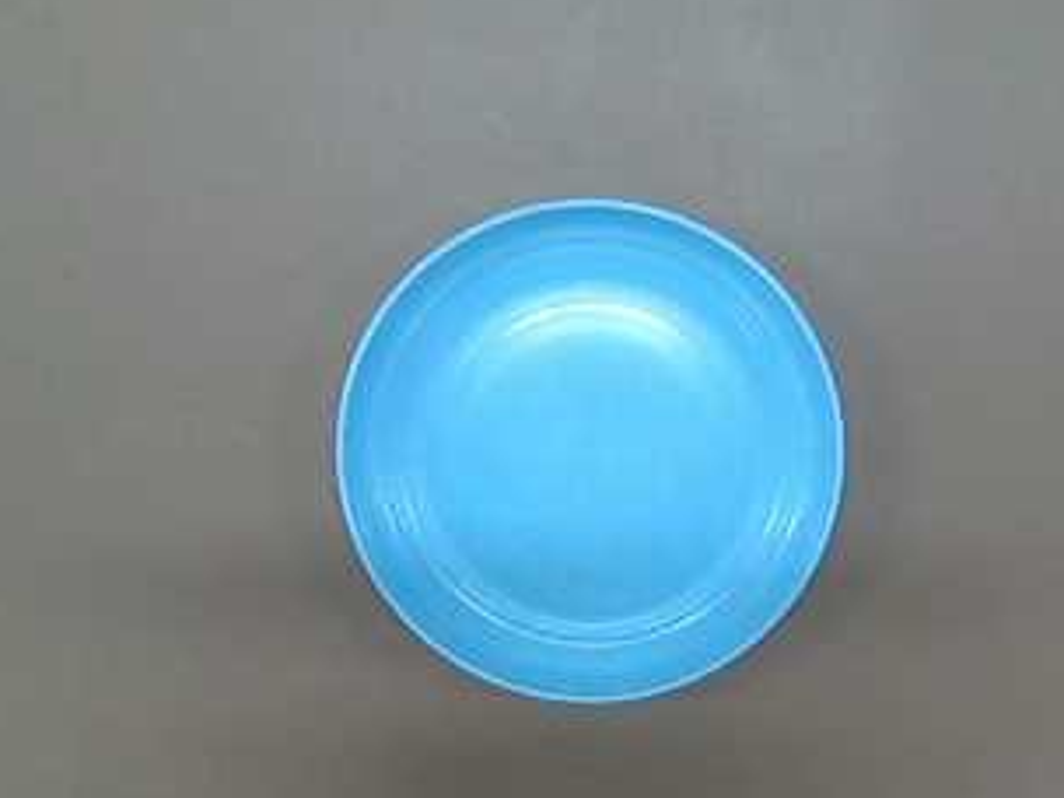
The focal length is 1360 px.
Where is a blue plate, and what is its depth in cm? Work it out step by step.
Location: (589, 418)
Edges: (337, 451), (841, 451)
Size in pixels = 841 - 337 = 504 px
Actual size ≈ 19.7 cm
Distance = focal length · actual size / size in pixels = 1360 · 19.7 / 504 = 53.2 cm
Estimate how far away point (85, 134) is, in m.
0.53
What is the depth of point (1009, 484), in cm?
55.5
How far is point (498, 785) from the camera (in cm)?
57.9
